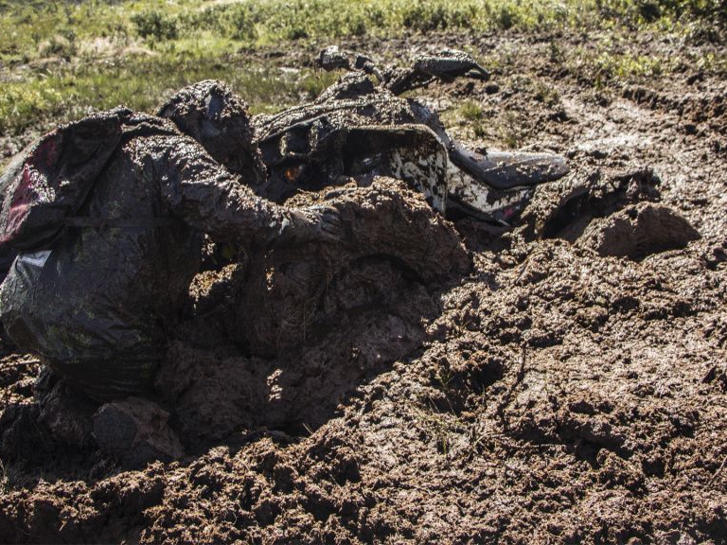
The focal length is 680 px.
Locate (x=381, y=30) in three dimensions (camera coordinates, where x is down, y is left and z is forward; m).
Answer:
(-4.46, -0.35, 12.61)

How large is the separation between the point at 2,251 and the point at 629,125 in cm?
521

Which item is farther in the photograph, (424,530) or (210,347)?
(210,347)

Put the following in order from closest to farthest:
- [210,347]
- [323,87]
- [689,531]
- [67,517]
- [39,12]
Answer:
[689,531] < [67,517] < [210,347] < [323,87] < [39,12]

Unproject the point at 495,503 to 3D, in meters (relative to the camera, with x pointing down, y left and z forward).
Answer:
(0.93, -0.53, 2.73)

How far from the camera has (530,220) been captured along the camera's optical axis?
15.1 feet

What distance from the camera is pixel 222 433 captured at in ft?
11.1

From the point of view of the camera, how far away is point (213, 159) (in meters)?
3.35

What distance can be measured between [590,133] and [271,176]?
3383mm

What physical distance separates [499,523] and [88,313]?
2.03 meters

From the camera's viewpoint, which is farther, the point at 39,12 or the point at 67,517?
the point at 39,12

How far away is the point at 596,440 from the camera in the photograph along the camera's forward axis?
287cm

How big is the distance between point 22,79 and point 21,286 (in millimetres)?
9615

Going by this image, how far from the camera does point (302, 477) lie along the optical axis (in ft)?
9.75

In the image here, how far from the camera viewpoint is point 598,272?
3962mm

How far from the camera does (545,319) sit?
12.2 ft

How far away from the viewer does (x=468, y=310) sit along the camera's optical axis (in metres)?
3.85

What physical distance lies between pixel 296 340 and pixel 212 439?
670 mm

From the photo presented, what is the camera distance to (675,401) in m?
3.00

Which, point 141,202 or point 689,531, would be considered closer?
point 689,531

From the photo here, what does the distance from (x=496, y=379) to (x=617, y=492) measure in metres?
0.90

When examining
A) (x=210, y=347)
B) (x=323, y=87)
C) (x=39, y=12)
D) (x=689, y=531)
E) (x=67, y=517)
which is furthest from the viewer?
(x=39, y=12)

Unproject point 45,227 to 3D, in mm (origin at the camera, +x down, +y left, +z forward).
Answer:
(-202, 1427, 3148)
